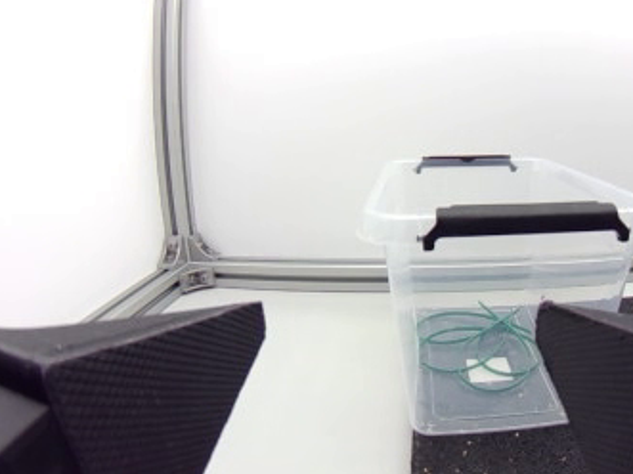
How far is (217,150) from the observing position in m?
0.663

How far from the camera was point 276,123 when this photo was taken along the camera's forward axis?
62.8 cm

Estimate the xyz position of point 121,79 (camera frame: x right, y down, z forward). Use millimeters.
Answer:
(-279, -207, 531)

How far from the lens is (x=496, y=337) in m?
0.257

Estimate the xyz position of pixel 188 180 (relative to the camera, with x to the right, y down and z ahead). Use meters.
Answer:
(-0.207, -0.086, 0.670)

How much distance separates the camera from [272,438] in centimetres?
32.7

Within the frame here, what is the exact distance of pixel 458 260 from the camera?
0.238m

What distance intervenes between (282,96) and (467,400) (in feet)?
1.613

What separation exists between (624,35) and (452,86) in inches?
11.20

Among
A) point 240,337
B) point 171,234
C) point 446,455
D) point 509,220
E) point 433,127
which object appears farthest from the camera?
point 171,234

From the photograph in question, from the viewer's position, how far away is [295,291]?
2.080 ft

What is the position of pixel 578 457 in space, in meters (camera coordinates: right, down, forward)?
(0.173, 0.162, 0.235)

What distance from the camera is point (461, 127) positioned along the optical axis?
566 mm

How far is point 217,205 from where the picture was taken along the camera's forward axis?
687 millimetres

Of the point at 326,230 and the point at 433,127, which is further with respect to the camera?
the point at 326,230

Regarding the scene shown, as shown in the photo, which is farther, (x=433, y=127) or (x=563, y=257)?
(x=433, y=127)

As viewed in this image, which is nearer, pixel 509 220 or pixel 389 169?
pixel 509 220

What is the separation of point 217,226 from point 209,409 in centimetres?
64.2

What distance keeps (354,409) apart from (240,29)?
0.546 metres

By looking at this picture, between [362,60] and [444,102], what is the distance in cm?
13.2

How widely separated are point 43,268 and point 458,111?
56.5cm

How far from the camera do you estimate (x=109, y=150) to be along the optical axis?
1.723ft

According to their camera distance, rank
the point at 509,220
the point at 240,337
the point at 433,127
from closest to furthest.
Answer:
1. the point at 240,337
2. the point at 509,220
3. the point at 433,127
